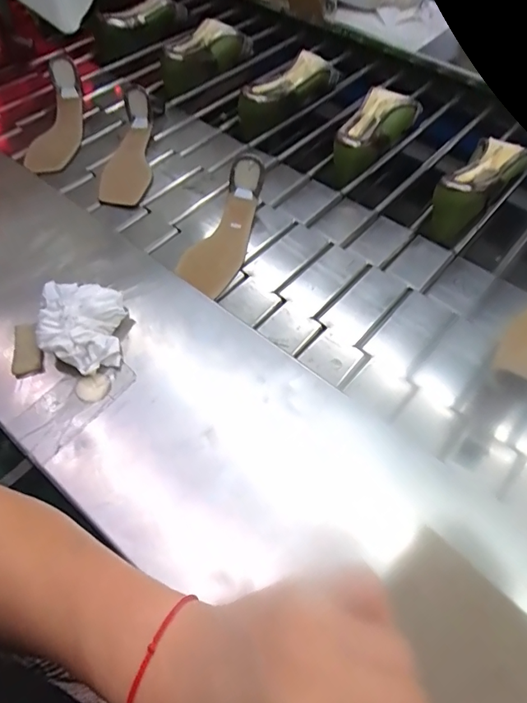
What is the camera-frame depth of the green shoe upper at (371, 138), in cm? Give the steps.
Edges: (404, 94), (333, 187)
Physical span parallel to the image plane ≈ 19.2 cm
Span in the image = sqrt((404 - 333)^2 + (187 - 94)^2) = 117 px
Focal length ≈ 440 px
Depth = focal length * physical span / span in the image = 440 * 19.2 / 117 = 72.2 cm
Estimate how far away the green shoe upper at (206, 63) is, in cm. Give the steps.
Edges: (164, 85), (251, 39)
Physical span parallel to the image plane ≈ 19.9 cm
Span in the image = sqrt((251 - 164)^2 + (85 - 39)^2) = 98 px
Depth = focal length * physical span / span in the image = 440 * 19.9 / 98 = 89.3 cm
